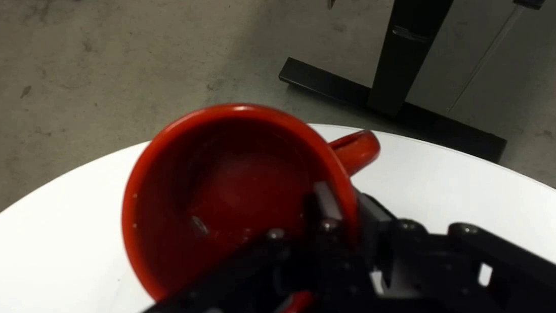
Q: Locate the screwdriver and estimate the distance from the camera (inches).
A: Screwdriver not visible
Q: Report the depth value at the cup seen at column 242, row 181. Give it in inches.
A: 8
